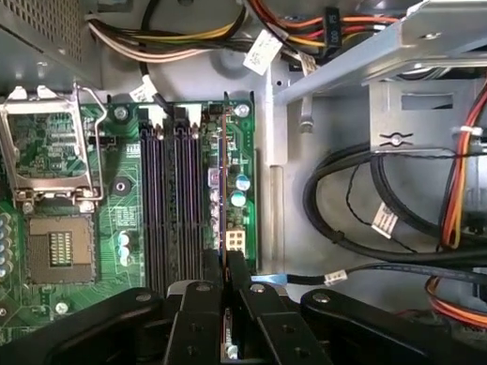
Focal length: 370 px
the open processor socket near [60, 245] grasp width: 39 millimetres
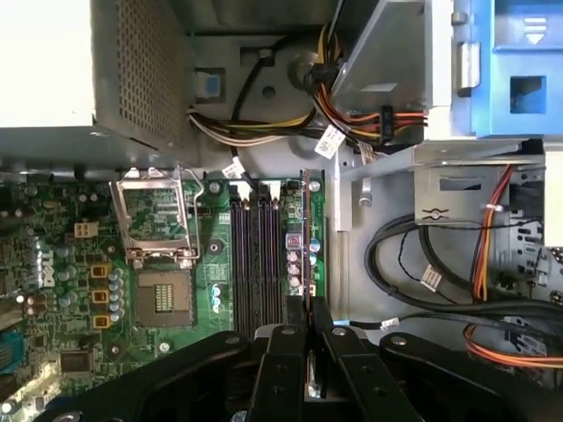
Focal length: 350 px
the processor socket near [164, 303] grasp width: 41 millimetres
